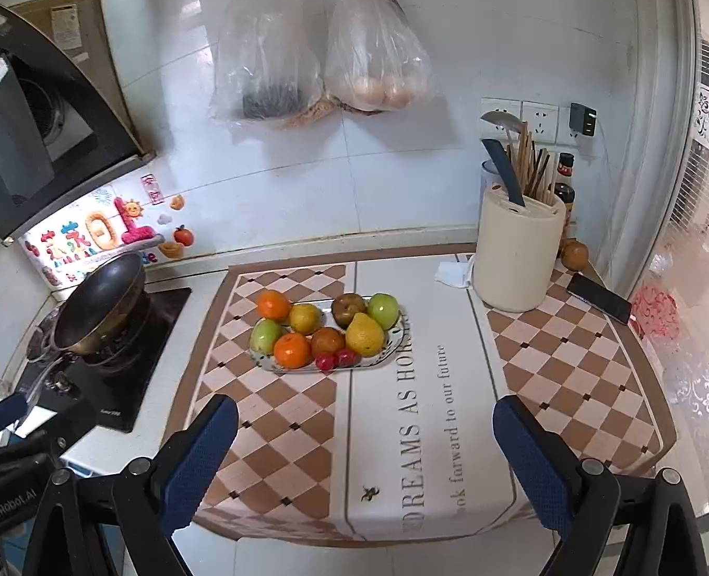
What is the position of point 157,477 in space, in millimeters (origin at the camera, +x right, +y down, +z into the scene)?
(-54, 50, 64)

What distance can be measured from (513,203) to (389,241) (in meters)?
0.327

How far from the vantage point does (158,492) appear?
0.061m

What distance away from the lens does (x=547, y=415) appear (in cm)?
39.3

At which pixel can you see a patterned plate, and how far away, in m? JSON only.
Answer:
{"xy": [393, 344], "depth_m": 0.523}

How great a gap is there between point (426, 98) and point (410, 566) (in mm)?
1286

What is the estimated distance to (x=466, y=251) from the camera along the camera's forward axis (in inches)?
27.79

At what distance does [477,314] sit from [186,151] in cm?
68.5

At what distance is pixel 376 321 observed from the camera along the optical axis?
1.670 feet

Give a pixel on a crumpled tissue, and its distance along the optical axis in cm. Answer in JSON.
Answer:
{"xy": [453, 273], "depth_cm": 64.0}

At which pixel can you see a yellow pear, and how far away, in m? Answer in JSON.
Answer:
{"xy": [365, 334], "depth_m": 0.491}

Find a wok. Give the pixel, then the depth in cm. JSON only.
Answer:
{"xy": [101, 304], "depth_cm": 64.8}

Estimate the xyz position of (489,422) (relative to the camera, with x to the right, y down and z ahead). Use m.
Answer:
(0.196, 0.194, 0.409)

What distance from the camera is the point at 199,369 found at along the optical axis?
22.01 inches

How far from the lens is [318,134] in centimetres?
57.7

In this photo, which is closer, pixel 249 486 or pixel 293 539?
pixel 249 486

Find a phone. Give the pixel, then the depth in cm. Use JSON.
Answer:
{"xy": [599, 296], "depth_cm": 53.2}

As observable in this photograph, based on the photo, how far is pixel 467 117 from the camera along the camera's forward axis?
1.759ft

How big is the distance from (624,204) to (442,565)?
3.898 feet

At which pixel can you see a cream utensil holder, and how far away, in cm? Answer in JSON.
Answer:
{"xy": [517, 249], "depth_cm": 47.0}

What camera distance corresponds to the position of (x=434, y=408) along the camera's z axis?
0.443 meters

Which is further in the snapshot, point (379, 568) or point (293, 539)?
point (379, 568)

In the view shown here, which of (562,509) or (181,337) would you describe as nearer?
(562,509)
